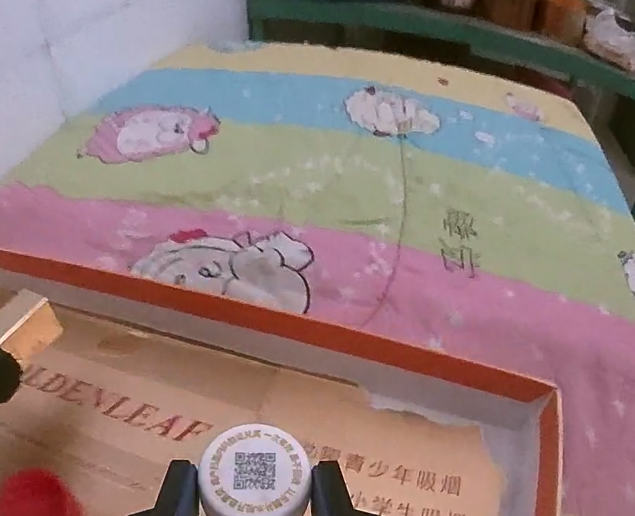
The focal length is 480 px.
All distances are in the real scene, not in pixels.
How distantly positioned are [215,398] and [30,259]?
116mm

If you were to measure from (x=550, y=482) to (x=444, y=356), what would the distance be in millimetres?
61

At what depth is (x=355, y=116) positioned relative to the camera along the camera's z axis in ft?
1.30

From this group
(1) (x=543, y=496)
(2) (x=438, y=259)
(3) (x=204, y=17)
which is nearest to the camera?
(1) (x=543, y=496)

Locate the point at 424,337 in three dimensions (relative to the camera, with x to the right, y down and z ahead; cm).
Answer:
(5.0, 3.6, 21.8)

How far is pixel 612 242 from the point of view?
29.6cm

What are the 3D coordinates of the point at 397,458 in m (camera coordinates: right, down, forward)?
(0.032, 0.074, 0.167)

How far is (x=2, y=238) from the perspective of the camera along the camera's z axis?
0.26m

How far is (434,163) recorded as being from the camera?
34.2 cm

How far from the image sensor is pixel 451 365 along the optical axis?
0.17m

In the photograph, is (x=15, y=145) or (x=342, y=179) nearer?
(x=342, y=179)

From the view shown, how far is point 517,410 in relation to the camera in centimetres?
16.8

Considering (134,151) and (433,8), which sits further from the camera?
(433,8)

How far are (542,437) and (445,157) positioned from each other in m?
0.24

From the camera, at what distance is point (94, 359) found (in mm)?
193

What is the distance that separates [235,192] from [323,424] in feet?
0.56

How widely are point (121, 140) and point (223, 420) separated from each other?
272 millimetres

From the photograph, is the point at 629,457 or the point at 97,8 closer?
the point at 629,457

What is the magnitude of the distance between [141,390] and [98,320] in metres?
0.05

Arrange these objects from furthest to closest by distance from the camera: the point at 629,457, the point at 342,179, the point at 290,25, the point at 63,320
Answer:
the point at 290,25
the point at 342,179
the point at 63,320
the point at 629,457

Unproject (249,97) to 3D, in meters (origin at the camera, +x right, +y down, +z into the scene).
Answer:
(-0.058, -0.149, 0.421)

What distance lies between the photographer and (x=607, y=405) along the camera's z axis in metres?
0.20

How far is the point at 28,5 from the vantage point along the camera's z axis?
1.060ft
